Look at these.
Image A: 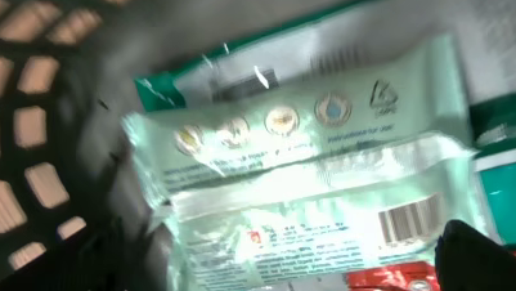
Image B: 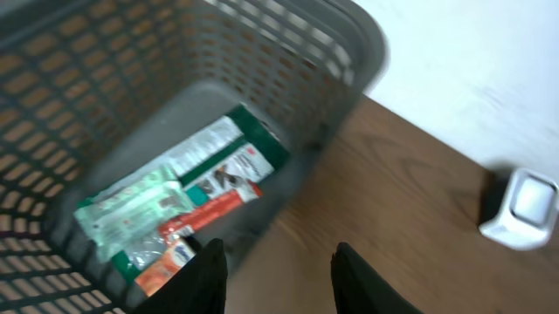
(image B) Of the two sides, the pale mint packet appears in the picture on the left.
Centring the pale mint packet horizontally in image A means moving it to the left.
